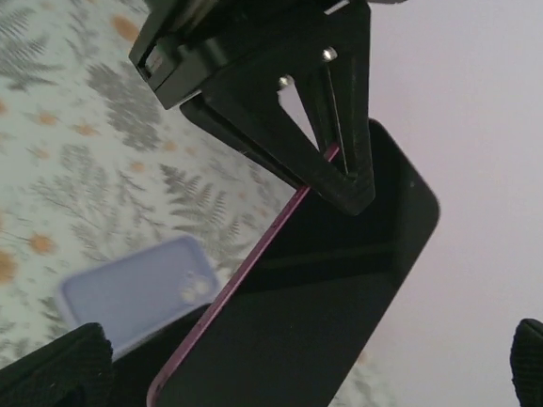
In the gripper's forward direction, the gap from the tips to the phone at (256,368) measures 39 millimetres.
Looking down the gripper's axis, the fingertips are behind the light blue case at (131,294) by 221 millimetres.
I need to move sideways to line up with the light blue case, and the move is 168 millimetres to the left.
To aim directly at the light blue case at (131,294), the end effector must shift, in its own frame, down.
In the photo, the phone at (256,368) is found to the left of the gripper.
